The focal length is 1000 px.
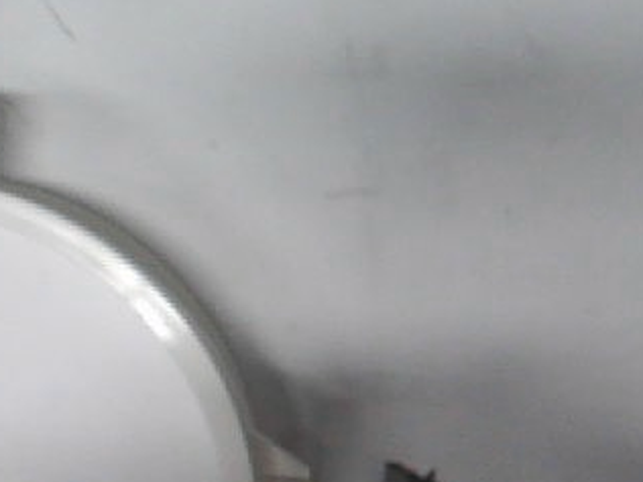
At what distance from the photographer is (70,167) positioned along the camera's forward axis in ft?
0.630

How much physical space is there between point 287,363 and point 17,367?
0.054 m

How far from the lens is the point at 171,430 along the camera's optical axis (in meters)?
0.196

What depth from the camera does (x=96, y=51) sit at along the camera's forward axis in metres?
0.190

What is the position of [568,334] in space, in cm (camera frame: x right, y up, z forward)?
(4.7, -1.8, 19.5)

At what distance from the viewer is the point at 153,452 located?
0.197 m

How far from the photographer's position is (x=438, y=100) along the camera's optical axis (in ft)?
0.629

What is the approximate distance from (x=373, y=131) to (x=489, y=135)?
0.021 metres

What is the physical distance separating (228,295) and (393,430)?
0.137ft

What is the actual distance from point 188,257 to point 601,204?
78 millimetres

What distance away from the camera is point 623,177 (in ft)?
0.634

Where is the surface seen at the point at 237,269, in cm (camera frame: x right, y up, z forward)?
(-1.6, -0.6, 19.4)

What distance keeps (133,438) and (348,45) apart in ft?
0.286

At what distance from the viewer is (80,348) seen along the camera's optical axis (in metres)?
0.195

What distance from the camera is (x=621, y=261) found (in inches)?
7.65

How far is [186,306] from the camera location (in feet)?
0.630

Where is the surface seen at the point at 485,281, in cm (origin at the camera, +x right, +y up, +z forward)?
(3.1, -0.8, 19.5)

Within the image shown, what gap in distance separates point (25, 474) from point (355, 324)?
0.241 ft
